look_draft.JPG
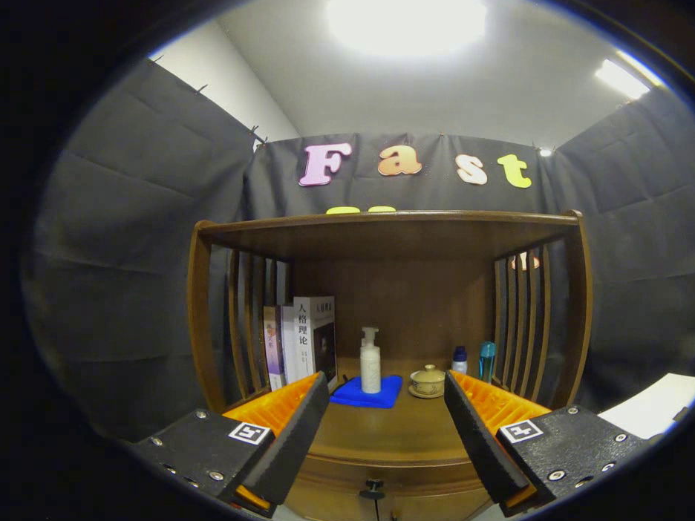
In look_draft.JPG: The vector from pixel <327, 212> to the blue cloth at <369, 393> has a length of 911 millimeters.
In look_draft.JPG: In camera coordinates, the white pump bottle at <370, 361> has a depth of 468 millimeters.
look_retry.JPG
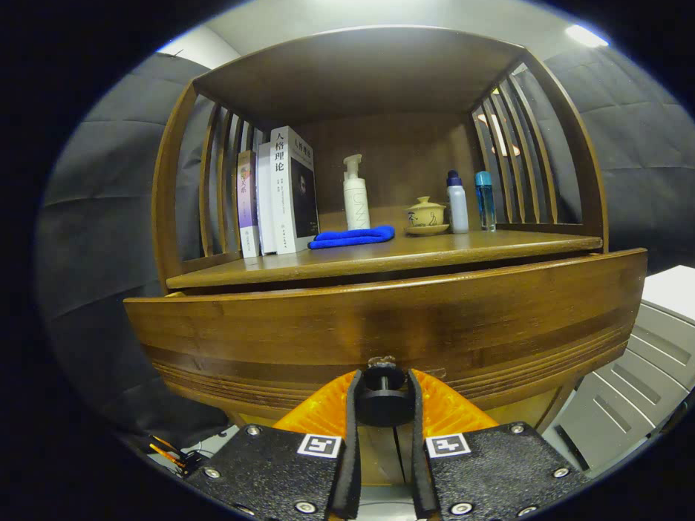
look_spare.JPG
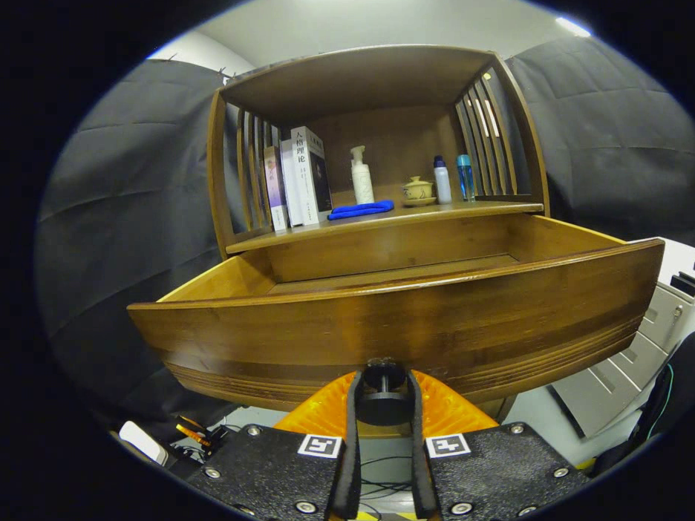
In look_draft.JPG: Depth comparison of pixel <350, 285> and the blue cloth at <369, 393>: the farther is pixel <350, 285>.
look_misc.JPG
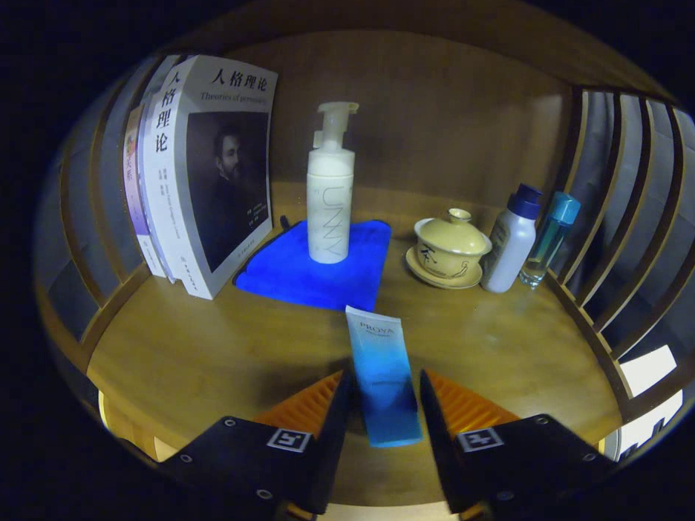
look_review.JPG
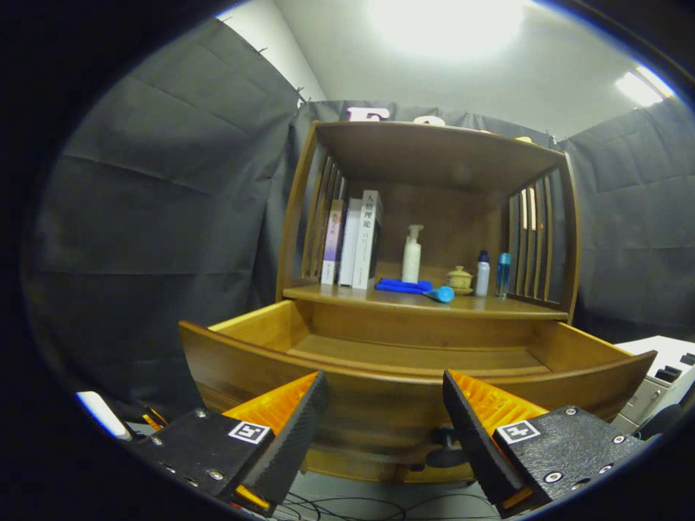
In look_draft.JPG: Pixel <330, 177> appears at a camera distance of 1167 millimeters.
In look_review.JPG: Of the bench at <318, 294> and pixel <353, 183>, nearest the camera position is the bench at <318, 294>.
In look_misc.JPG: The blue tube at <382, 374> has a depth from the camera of 122 millimeters.
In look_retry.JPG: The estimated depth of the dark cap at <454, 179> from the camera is 400 millimeters.
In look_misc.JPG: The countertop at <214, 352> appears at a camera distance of 160 millimeters.
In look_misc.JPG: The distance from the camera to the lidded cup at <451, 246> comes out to 204 millimeters.
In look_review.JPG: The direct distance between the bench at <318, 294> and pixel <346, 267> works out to 175 millimeters.
